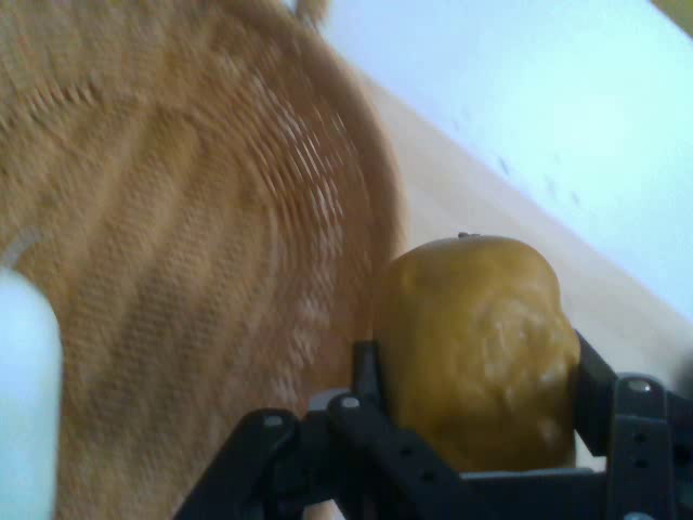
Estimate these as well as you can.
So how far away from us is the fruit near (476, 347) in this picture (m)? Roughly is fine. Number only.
0.15
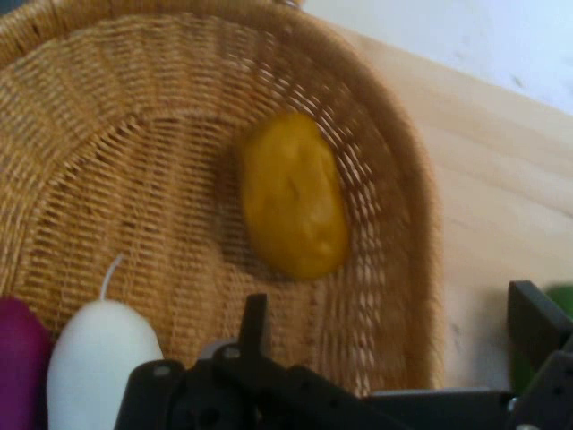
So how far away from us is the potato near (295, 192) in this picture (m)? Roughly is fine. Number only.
0.28
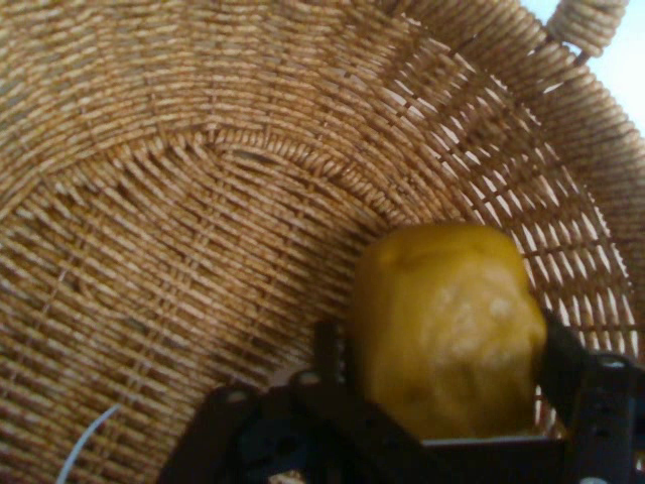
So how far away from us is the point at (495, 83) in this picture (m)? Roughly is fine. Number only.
0.19
